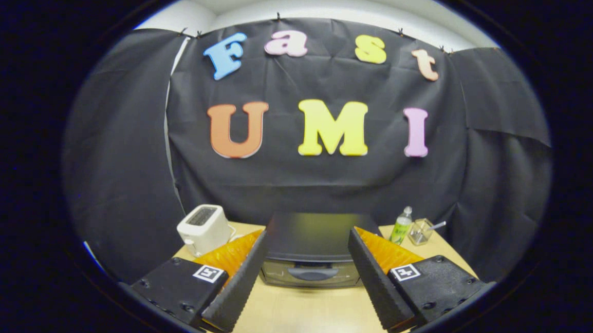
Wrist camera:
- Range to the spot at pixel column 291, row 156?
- 77.1 cm
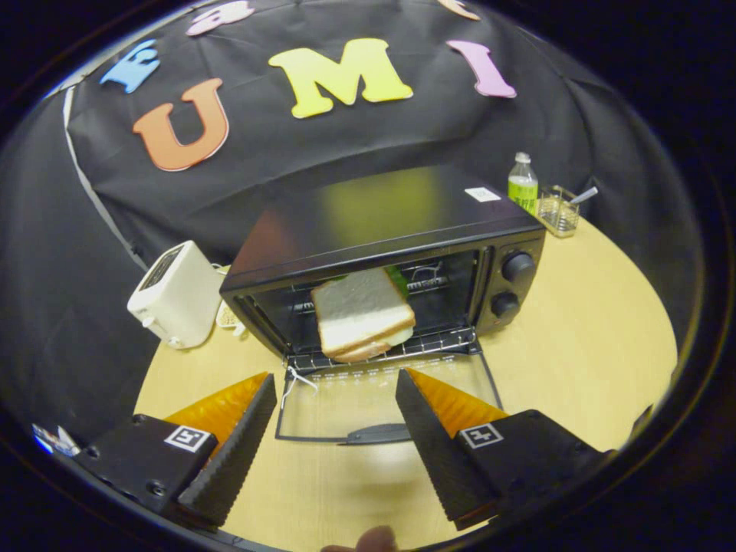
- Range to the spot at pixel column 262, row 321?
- 23.6 cm
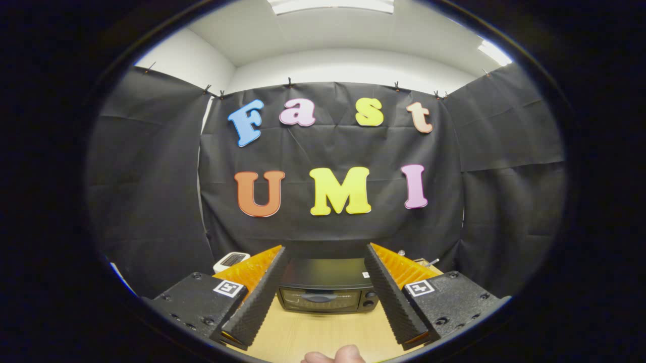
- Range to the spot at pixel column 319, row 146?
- 94.2 cm
